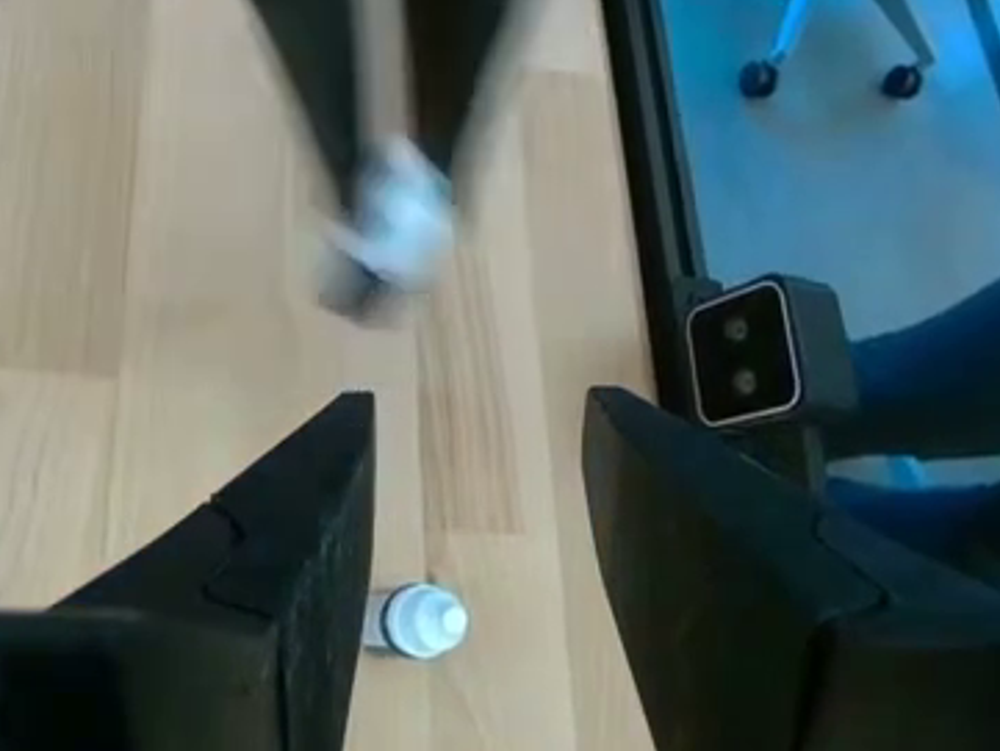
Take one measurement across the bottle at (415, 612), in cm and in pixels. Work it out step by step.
Physical size ≈ 1.8 cm
Endpoints: (415, 583), (415, 658)
Size in pixels = 658 - 583 = 75 px
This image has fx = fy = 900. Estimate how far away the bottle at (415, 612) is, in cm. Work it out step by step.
Distance from the camera = focal length * physical size / size in pixels = 900 * 1.8 / 75 = 21.6 cm
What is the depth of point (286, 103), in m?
0.31
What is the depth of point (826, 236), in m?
1.63
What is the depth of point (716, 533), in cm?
7.0
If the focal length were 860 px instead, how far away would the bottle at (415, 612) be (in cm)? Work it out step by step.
Distance from the camera = focal length * physical size / size in pixels = 860 * 1.8 / 75 = 20.6 cm
